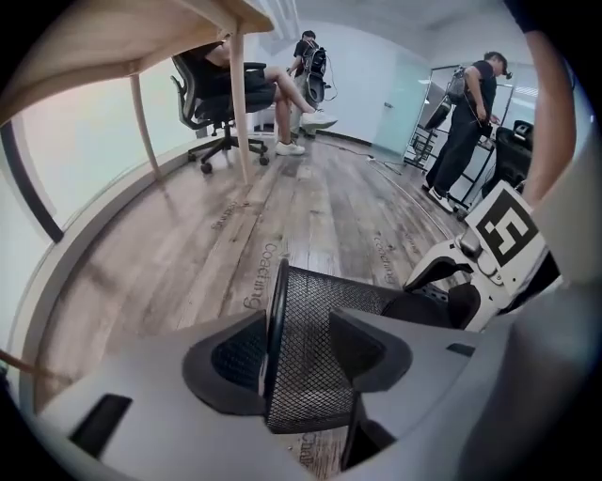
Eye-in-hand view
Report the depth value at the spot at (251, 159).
97.8 cm
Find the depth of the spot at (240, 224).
48.2 cm
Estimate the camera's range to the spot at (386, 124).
225.6 cm
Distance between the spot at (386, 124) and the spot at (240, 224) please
369.7 cm
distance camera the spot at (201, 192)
60.0 cm
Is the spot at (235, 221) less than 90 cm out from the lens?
yes
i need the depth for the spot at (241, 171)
80.0 cm
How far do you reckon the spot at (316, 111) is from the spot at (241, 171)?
68.4 cm
